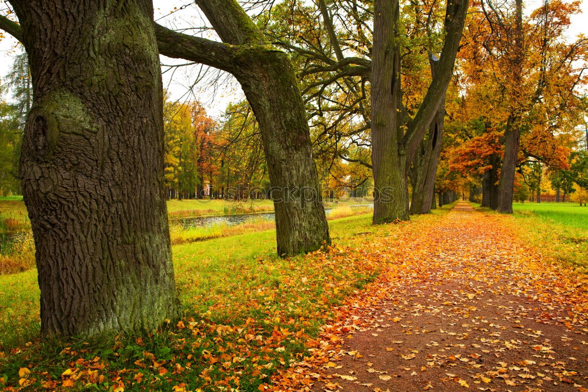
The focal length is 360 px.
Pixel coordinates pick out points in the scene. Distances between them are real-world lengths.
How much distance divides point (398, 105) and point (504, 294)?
11.6m

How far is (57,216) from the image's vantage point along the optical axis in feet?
10.4

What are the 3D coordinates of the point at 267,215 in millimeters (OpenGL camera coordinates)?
(-2269, -1671, -30250)

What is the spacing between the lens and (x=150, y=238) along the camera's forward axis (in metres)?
3.62

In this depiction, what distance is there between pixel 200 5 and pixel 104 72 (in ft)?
15.7

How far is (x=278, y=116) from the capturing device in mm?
6828

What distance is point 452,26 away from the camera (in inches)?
445

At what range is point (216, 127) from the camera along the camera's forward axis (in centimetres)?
1166

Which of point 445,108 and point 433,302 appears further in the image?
point 445,108

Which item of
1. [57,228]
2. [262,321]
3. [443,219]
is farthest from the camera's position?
[443,219]

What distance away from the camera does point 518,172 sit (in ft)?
83.8

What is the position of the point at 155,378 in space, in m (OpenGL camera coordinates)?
(-1.15, -1.52, -2.96)

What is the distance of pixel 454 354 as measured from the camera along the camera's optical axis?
367 cm

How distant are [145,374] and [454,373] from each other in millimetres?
2748

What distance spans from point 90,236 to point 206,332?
1.50 meters

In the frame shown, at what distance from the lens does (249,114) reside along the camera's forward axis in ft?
39.4

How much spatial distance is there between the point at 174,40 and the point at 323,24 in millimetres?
9287

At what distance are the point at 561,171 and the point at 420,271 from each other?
70.0 feet

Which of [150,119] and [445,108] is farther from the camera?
[445,108]

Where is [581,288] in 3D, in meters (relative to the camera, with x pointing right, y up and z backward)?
(4.41, -1.42, -5.47)

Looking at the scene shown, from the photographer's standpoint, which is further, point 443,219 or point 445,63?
point 443,219

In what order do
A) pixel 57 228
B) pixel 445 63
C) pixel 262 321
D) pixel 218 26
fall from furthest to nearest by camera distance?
pixel 445 63 → pixel 218 26 → pixel 262 321 → pixel 57 228

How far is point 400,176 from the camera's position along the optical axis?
1345 cm
